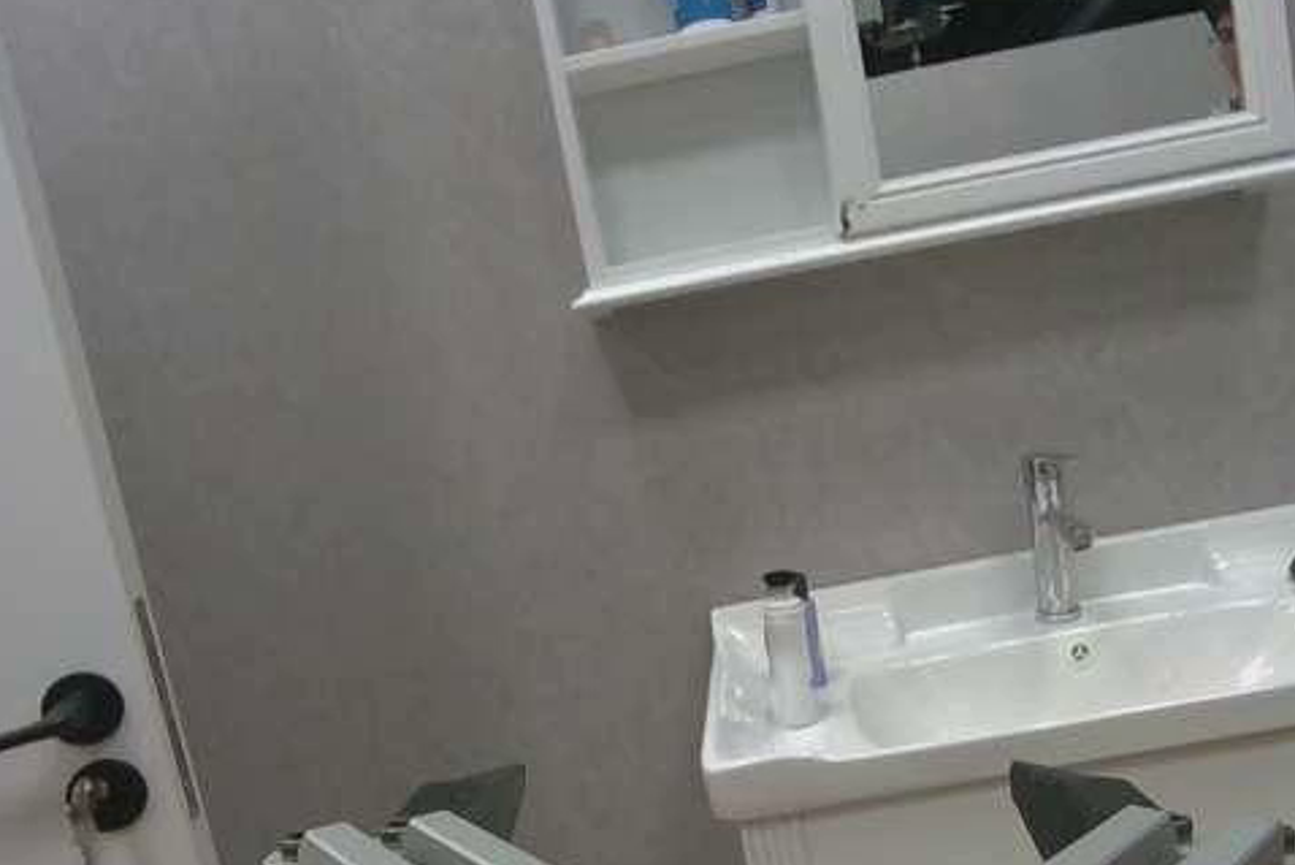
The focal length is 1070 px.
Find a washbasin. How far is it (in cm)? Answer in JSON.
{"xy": [1193, 646], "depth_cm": 115.2}
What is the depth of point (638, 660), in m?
1.310
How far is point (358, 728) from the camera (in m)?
1.334
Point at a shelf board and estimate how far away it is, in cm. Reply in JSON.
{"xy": [773, 36], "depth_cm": 112.6}
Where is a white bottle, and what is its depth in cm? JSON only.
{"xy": [784, 614], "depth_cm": 98.7}
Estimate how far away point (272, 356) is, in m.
1.269
